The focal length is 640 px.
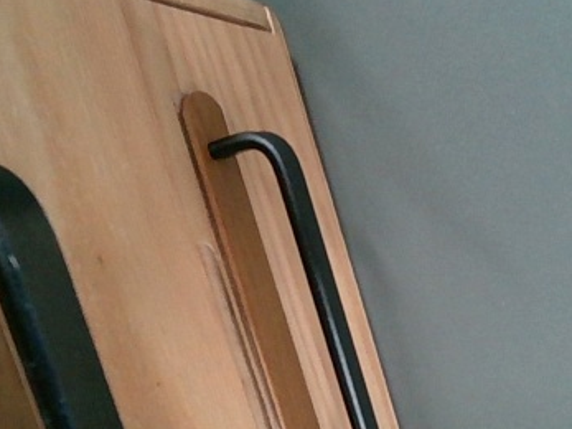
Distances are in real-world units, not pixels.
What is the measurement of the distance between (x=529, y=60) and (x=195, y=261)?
0.216 metres

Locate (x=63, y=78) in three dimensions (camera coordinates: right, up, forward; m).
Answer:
(-0.061, 0.037, 0.181)

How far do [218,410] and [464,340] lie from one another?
0.206m

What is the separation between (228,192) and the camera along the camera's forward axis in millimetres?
249

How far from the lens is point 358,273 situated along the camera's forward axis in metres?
0.384

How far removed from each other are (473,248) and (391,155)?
7.0 cm

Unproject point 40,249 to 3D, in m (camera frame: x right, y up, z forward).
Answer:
(-0.040, -0.006, 0.106)

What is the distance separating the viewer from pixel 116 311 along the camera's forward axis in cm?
17.1

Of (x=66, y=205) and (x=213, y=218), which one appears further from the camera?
(x=213, y=218)

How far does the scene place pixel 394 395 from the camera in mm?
386

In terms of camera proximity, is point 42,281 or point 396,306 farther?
point 396,306

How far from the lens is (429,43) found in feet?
1.143

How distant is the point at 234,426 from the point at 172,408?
0.035 metres

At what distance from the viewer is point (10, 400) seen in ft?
0.423

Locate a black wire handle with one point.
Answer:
[50,368]

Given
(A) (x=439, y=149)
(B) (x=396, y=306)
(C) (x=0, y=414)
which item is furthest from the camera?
(B) (x=396, y=306)

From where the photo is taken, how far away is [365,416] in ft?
0.819

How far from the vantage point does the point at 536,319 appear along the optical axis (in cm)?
34.5
